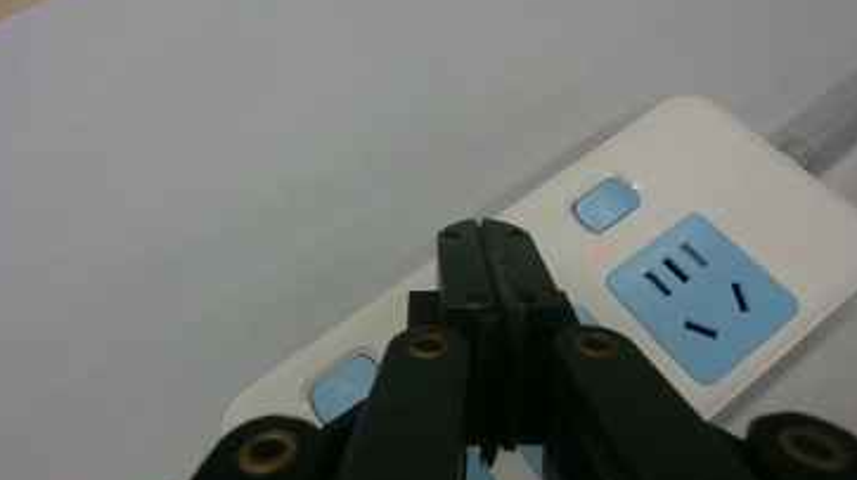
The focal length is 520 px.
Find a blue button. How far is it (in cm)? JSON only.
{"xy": [607, 204], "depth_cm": 14.4}
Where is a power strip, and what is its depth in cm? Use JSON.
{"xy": [709, 251], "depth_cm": 13.5}
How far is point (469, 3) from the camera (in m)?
0.230
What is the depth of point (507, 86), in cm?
20.6
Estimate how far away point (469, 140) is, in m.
0.195
